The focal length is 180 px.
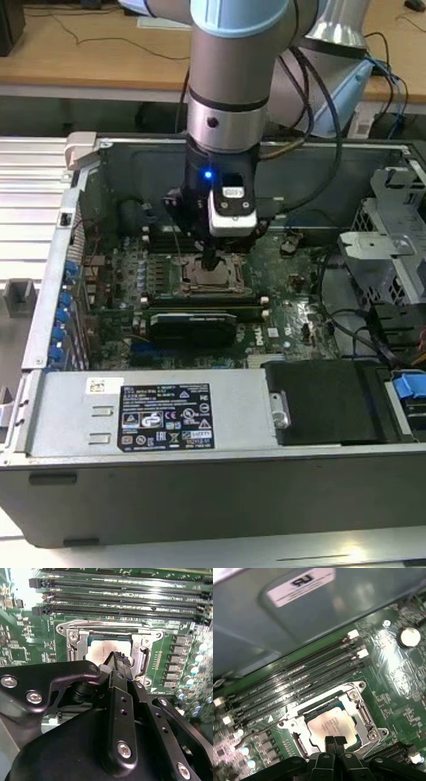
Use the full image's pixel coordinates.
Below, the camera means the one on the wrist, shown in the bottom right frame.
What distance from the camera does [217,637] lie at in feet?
0.296

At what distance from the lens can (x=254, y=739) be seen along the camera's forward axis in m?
0.189

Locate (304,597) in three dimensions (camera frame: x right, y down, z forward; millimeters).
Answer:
(-7, -38, 88)

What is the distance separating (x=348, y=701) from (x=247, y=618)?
12.7 centimetres

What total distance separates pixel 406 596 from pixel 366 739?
152 millimetres

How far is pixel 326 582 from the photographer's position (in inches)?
3.31

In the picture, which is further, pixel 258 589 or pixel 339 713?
pixel 339 713

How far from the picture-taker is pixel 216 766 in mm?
191

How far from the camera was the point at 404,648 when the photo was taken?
18.2cm

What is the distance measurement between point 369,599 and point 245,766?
0.208 m

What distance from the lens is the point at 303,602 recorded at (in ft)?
0.304

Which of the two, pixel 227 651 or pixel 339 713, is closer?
pixel 227 651

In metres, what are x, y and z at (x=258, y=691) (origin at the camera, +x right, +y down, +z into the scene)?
(-0.064, 0.018, 0.187)

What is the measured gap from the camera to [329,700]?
7.16 inches

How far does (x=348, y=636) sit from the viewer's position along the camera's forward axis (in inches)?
6.66

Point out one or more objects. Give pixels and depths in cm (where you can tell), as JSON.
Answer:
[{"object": "green motherboard", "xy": [404, 683], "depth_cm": 18.3}, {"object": "thin wire locking lever", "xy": [255, 733]}, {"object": "coin battery", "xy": [411, 636], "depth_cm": 17.6}, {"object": "cpu cover", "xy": [362, 711], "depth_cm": 17.9}]

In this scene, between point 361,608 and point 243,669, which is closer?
point 361,608
